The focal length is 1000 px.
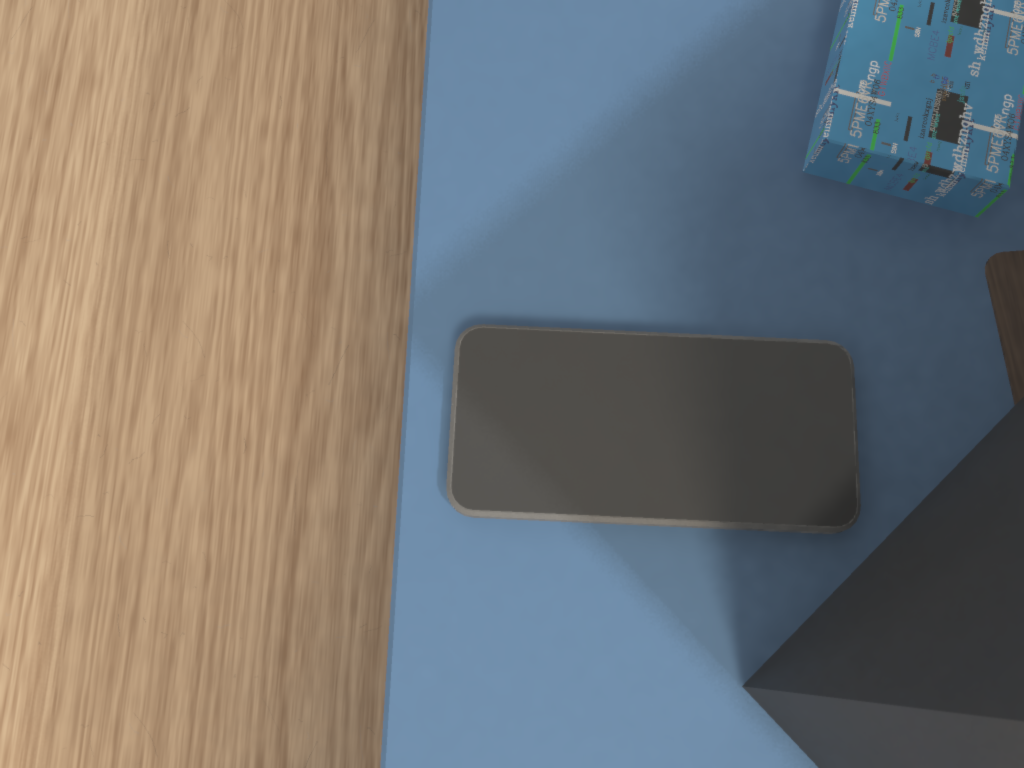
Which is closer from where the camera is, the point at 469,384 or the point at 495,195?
the point at 469,384

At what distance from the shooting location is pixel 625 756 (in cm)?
35.6

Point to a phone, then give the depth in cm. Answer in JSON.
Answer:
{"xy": [653, 429], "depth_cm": 37.8}

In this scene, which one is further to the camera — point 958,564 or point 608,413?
point 608,413

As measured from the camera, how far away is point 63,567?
996 mm

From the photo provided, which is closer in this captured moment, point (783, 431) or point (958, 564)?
point (958, 564)

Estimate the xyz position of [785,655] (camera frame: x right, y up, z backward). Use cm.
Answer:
(9.5, -9.4, -34.7)

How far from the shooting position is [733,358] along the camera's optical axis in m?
0.386

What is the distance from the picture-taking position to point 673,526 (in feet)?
1.228

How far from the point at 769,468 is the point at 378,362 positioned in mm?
723

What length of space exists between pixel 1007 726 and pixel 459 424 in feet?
0.763

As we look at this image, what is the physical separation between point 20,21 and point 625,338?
3.477 feet

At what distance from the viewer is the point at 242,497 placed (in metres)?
1.017

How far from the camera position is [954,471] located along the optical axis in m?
0.377

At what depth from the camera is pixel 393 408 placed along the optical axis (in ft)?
3.422

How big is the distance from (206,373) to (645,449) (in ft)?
2.524

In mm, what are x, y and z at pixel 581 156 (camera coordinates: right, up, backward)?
(29, 94, -417)

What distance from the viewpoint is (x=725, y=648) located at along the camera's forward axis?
366 millimetres
